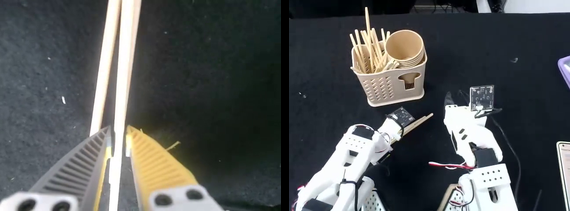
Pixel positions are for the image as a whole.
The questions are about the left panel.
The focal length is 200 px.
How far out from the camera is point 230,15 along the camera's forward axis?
0.328 ft

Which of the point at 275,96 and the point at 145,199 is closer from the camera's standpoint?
the point at 145,199

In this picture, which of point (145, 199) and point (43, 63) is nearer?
point (145, 199)

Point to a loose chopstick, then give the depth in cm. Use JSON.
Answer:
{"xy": [127, 66], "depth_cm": 10.6}

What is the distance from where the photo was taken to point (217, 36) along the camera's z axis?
0.340 ft

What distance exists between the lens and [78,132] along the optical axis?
12.6 cm

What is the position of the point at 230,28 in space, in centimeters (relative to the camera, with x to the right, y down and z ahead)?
(4.8, -3.8, 10.2)

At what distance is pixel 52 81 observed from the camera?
0.377 feet

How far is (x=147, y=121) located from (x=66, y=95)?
5.1 centimetres

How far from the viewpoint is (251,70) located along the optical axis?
0.11 metres

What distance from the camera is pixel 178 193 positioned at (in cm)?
7.6

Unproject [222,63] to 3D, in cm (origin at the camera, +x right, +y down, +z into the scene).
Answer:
(4.7, -2.1, 10.8)

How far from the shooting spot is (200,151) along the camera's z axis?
0.13 m

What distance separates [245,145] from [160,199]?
0.257ft

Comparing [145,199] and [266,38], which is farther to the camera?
[266,38]

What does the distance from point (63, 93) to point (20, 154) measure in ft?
0.18

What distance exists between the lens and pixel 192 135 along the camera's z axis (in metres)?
0.12

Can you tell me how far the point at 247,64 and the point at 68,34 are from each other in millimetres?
97
